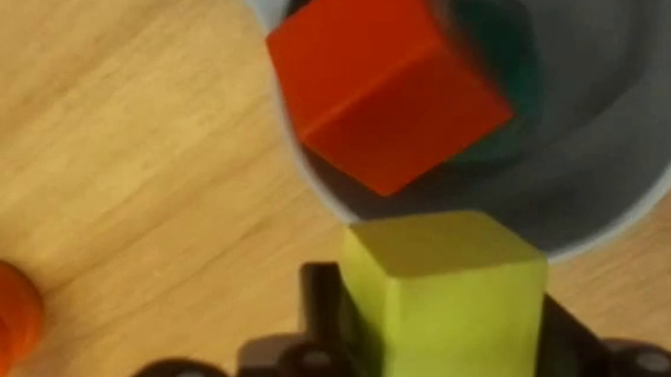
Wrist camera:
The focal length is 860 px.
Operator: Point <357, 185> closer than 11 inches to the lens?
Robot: Yes
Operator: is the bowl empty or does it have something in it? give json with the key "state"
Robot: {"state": "has something in it"}
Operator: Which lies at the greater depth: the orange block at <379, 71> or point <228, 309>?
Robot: Point <228, 309>
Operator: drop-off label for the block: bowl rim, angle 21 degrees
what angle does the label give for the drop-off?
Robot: 21 degrees
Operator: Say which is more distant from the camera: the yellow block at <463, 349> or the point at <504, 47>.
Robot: The point at <504, 47>
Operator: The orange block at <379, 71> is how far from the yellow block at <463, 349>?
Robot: 2.0 inches
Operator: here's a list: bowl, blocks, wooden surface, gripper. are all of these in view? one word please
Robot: yes
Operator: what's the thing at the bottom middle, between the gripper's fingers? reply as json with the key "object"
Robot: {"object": "yellow block"}
